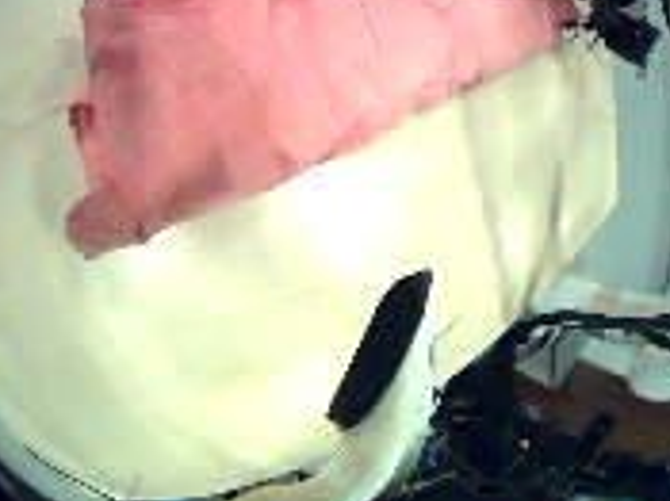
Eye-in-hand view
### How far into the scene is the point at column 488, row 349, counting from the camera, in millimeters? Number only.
494

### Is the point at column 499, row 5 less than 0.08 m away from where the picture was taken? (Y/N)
N

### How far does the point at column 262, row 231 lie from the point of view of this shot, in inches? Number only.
8.8

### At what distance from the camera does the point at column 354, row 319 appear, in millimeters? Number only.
287

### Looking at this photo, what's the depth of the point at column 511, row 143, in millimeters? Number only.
295

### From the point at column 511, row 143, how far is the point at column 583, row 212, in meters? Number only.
0.305

